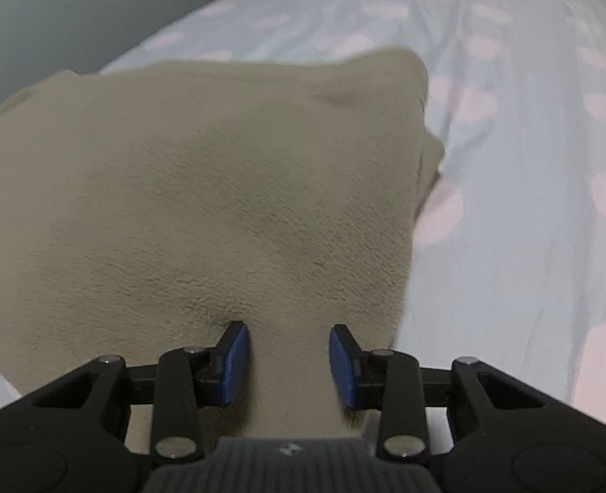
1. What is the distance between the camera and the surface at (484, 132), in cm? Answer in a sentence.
Along the camera's viewing axis, the surface at (484, 132) is 27.8 cm out.
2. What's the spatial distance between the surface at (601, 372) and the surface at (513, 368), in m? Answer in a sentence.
distance from the surface at (601, 372) to the surface at (513, 368) is roughly 0.054 m
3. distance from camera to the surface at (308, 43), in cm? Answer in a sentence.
The surface at (308, 43) lies at roughly 42.6 cm from the camera.
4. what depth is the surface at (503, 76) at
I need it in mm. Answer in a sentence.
The depth of the surface at (503, 76) is 331 mm.
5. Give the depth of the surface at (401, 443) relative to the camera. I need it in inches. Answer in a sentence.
The surface at (401, 443) has a depth from the camera of 2.3 in.
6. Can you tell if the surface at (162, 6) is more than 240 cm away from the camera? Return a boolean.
False
